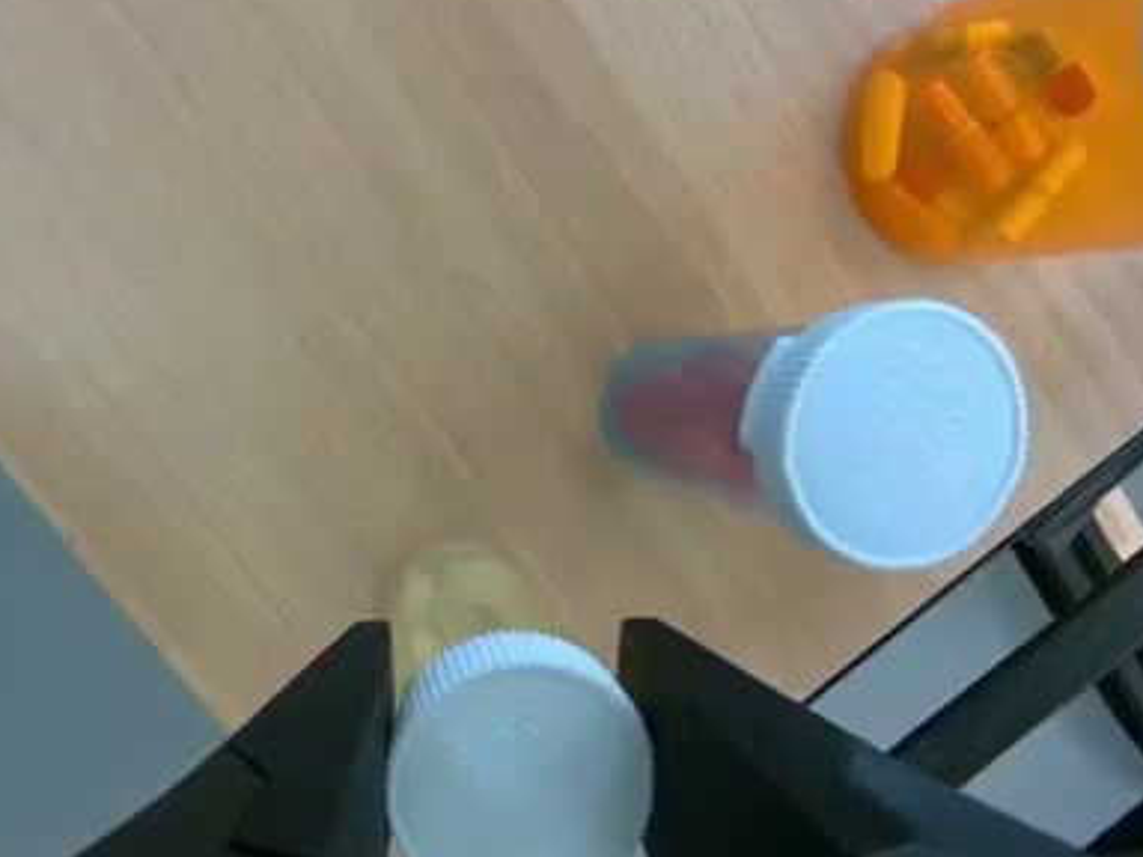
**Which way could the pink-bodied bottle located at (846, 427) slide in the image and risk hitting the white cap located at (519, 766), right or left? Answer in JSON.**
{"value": "left"}

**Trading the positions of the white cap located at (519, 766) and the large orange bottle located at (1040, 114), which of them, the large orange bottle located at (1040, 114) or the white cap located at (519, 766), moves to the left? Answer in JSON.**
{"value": "the large orange bottle"}

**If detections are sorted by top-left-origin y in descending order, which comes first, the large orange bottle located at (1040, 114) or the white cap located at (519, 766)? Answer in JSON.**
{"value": "the white cap"}

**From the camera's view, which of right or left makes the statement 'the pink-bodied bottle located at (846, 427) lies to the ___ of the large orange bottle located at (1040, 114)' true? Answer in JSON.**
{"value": "left"}

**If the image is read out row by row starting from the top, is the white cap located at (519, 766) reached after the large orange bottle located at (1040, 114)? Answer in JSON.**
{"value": "yes"}

